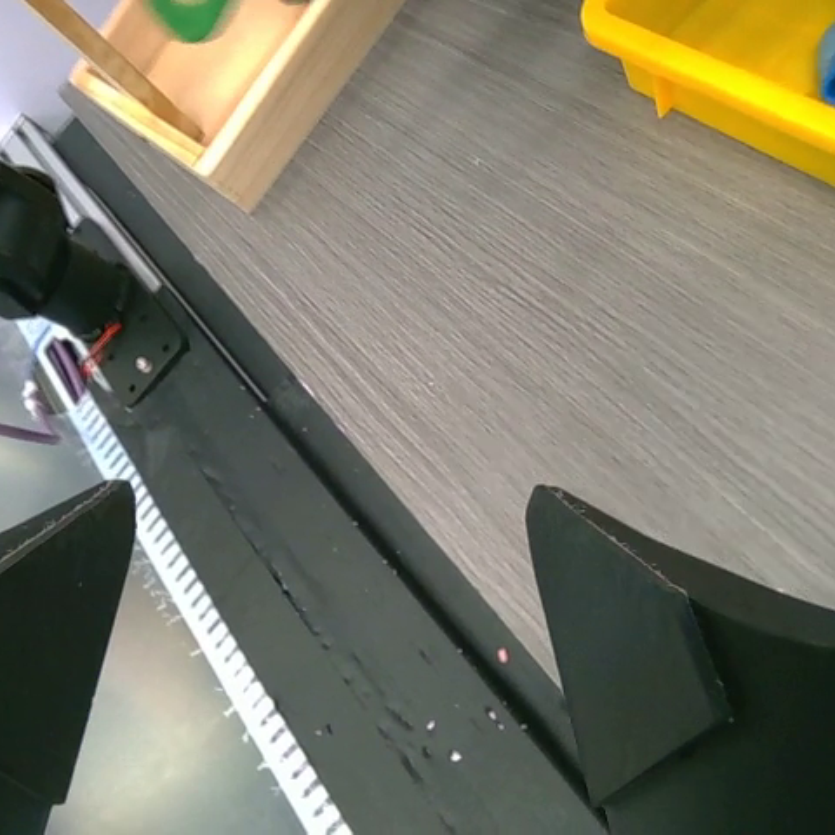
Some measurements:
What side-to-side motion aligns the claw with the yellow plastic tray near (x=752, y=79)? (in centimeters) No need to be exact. Roughly 18 centimeters to the right for the yellow plastic tray near (x=752, y=79).
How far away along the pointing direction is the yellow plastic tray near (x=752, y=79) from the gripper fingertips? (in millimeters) Approximately 209 millimeters.
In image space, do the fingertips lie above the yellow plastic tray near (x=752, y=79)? No.
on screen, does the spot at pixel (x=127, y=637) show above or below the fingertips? The spot at pixel (x=127, y=637) appears below the fingertips in the 2D image.
